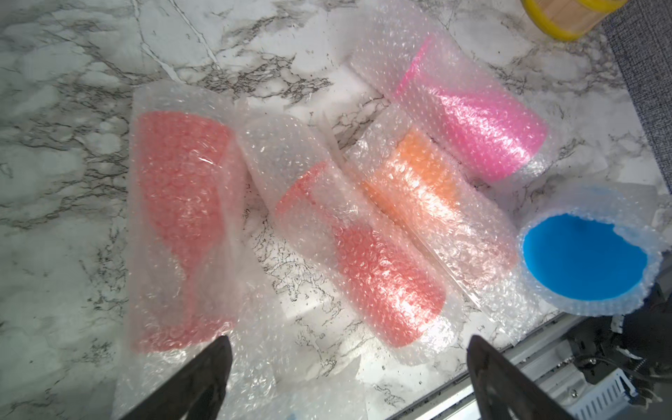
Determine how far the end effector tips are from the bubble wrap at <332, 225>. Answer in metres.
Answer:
0.122 m
